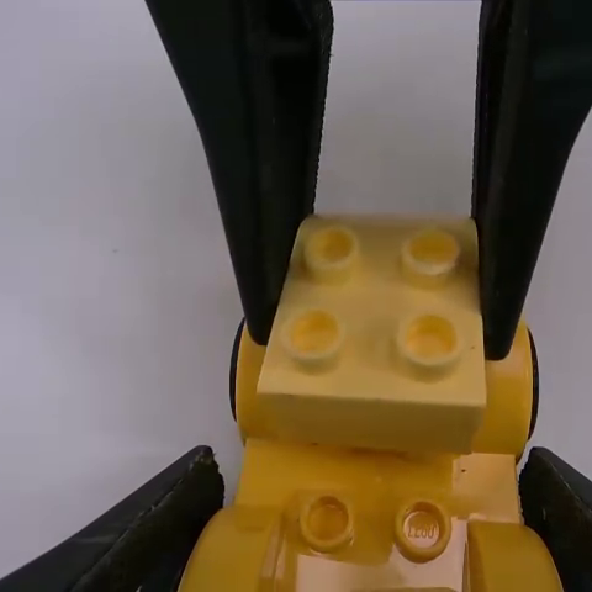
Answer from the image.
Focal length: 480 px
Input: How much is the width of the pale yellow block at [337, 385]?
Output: 3.3cm
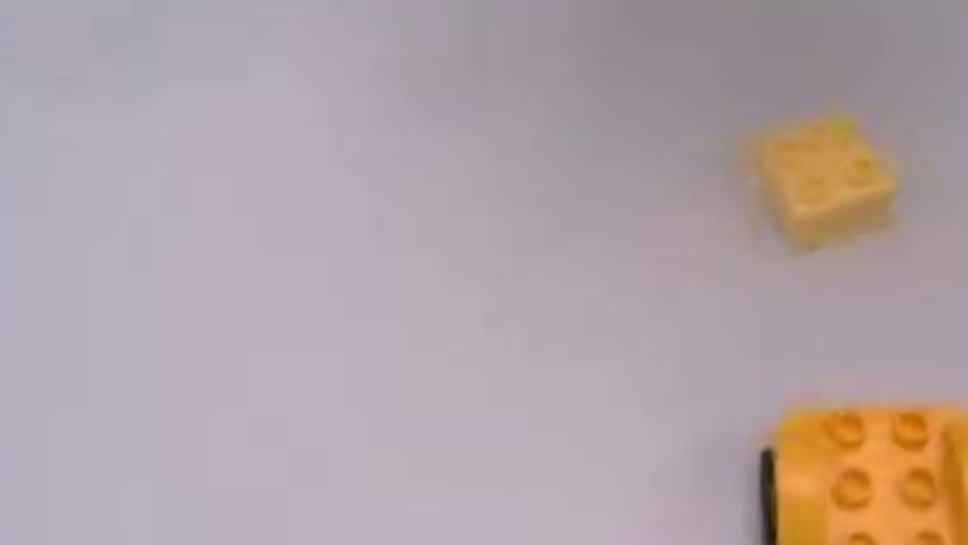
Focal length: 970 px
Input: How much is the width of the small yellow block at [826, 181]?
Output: 3.7cm
